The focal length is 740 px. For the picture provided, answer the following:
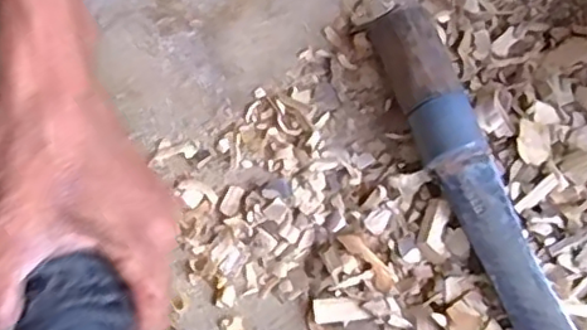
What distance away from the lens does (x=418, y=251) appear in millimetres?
438

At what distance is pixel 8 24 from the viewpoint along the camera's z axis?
28.3 cm

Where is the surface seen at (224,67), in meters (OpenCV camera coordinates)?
(-0.045, -0.066, 0.507)

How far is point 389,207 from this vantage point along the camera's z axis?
0.45 metres

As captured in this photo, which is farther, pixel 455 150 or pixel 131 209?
pixel 455 150

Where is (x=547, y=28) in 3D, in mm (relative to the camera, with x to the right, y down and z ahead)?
(172, -93, 485)

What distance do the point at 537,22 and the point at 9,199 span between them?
359 mm

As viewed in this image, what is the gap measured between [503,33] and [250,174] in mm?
194

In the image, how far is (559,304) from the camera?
1.353 feet

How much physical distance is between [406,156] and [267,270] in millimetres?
113

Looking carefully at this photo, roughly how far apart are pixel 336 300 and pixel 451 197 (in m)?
0.09

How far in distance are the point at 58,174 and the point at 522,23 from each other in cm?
33.2

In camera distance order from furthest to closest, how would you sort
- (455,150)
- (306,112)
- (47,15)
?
(306,112) > (455,150) > (47,15)

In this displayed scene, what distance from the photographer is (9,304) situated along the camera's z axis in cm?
27.6

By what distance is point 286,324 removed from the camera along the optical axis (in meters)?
0.45

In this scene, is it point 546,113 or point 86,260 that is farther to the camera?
point 546,113

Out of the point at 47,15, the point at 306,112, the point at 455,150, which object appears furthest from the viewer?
the point at 306,112

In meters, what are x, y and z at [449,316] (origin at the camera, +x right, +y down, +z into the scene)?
(0.091, 0.088, 0.422)

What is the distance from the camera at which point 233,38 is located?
0.52m

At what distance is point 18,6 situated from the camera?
0.925ft

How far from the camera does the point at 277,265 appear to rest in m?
0.46

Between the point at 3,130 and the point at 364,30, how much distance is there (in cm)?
27.5

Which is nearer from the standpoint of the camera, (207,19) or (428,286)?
(428,286)
